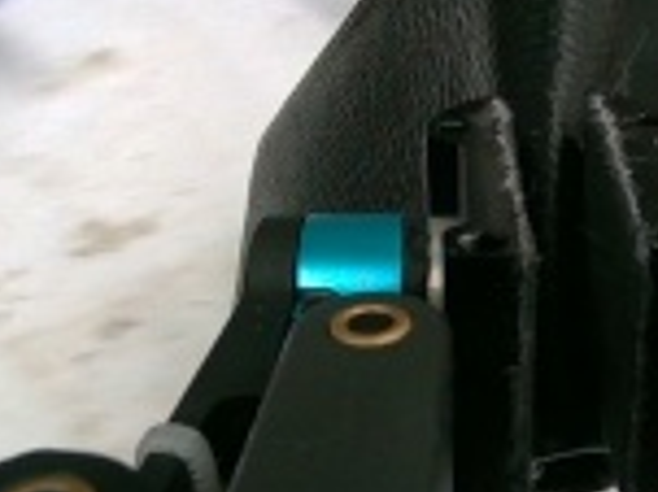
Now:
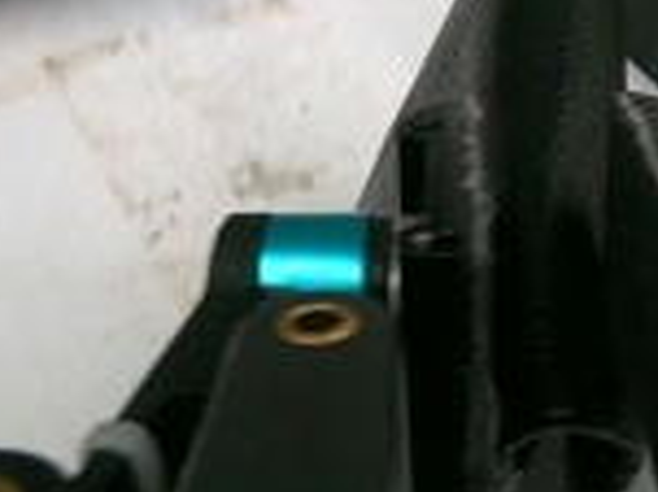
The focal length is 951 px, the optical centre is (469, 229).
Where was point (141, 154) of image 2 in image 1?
out of view
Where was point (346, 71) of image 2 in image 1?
[178, 111]
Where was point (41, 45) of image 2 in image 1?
out of view
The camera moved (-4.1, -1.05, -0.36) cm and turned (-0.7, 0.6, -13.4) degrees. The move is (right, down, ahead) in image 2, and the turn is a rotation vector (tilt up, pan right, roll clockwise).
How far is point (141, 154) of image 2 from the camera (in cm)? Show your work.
Match in image 1: out of view, so can't triangulate
Depth by eye ≈ 25.0 cm
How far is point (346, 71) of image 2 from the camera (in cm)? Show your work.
Match in image 1: (178, 111)
Lens distortion: small
Corrected for the turn = (178, 111) rotated by (0.7, -0.6, 13.4) degrees = (203, 33)
Shift in x = 203 − 346 = -143 px
Pixels from centre = 203 − 469 = -266 px
Depth = (focal length × move right − pixels from centre × move ahead) / shift = (951 × (-4.1) − (-266) × (-0.36)) / (-143) = (-3899.1 − 95.76) / (-143) = -3994.86 / (-143) = 27.9 cm
